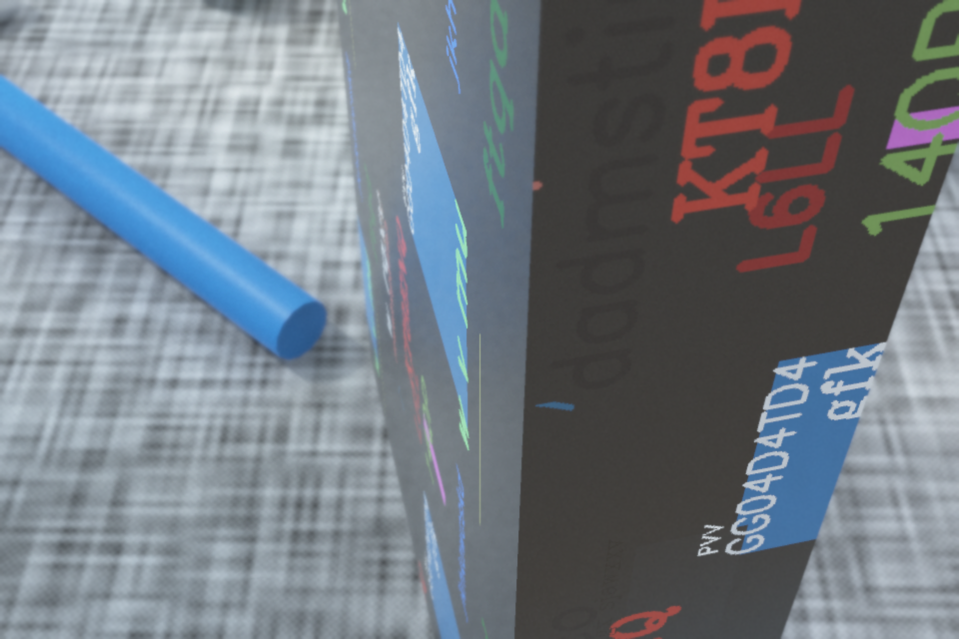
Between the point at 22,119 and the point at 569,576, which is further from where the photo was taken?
the point at 22,119

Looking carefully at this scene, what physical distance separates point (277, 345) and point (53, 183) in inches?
5.50

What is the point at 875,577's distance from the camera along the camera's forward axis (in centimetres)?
40.0

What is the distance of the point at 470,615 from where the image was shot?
272 mm

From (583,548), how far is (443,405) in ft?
0.227

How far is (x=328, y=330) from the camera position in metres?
0.473

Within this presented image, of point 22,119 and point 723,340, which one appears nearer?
point 723,340

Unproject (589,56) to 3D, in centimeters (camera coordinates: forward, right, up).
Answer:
(12.6, 1.1, 2.7)

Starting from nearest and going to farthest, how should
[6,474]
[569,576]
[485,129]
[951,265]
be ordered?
[485,129] → [569,576] → [6,474] → [951,265]

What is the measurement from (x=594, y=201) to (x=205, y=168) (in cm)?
42.3

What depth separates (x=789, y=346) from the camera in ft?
0.553

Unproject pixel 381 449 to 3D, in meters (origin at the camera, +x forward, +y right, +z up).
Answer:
(0.435, -0.034, -0.046)

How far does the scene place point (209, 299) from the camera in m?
0.466

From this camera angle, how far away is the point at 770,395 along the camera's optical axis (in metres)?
0.176

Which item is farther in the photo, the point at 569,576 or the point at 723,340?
the point at 569,576

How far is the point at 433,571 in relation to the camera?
0.347m

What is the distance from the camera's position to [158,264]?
0.485 meters

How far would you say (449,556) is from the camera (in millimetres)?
296

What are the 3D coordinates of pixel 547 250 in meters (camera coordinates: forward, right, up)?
(0.144, 0.008, 0.008)

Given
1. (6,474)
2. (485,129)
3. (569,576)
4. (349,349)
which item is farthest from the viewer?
(349,349)

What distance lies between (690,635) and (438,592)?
0.426 feet

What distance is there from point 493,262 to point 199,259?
0.317 meters

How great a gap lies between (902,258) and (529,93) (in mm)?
60
